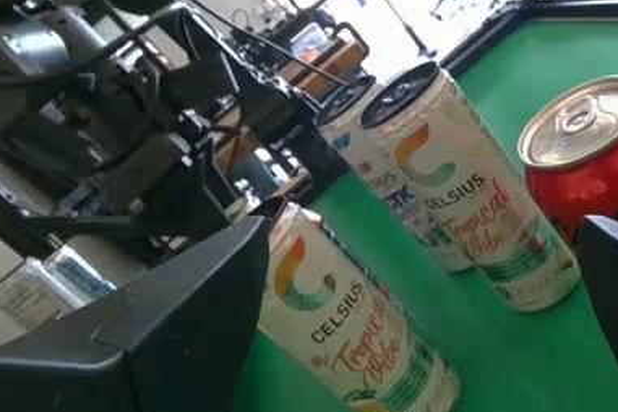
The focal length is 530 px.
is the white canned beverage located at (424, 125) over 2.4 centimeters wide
Yep.

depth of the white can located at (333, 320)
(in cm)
I'd estimate 24.9 centimeters.

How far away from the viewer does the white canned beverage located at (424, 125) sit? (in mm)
Close to 270 millimeters.

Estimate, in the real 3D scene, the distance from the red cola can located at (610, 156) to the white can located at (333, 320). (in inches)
Close to 5.7 inches.

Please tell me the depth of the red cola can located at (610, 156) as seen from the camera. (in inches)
I'd estimate 7.6 inches.

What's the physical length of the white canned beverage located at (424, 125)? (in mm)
I'd guess 166 millimeters.

